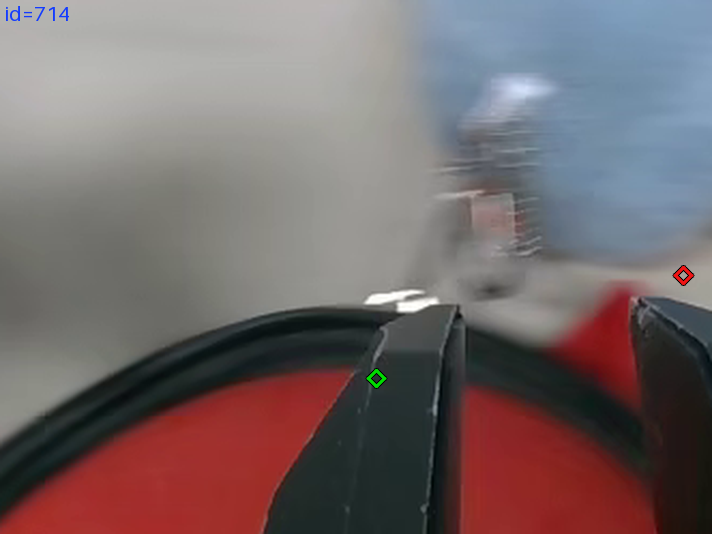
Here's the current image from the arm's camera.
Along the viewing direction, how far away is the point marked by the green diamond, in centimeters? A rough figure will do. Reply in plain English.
About 8cm from the camera.
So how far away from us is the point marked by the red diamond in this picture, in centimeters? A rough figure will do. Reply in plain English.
Maybe 16cm.
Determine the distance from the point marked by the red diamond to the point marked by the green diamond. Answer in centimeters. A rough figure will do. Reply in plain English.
~10cm
